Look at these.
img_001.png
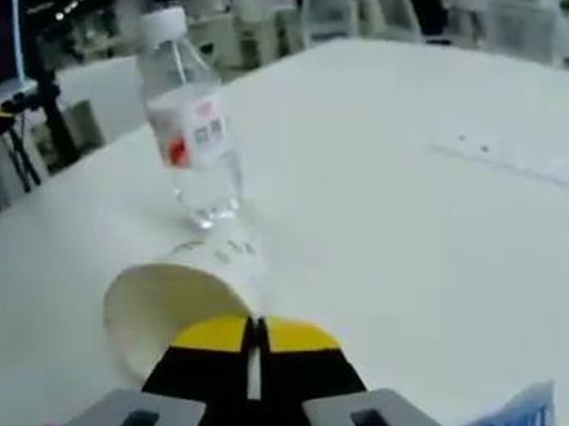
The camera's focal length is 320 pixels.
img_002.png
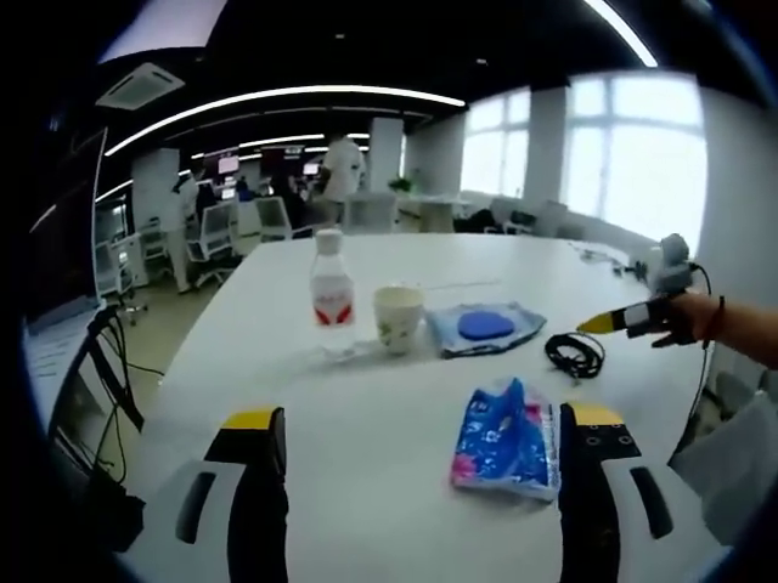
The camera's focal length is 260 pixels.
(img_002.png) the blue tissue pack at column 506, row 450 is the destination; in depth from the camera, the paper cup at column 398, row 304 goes closer
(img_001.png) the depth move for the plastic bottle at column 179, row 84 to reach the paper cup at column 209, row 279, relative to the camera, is closer
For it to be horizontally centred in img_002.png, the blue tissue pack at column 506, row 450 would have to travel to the left.
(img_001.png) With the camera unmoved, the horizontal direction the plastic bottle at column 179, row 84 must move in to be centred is right.
